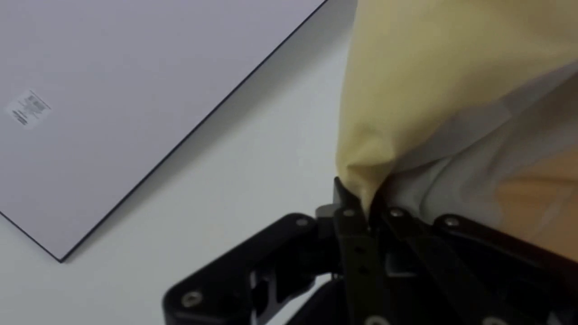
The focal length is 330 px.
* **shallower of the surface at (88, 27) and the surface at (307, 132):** The surface at (88, 27)
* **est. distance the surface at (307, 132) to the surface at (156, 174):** 259 mm
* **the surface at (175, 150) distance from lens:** 503 mm
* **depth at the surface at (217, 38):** 509 mm
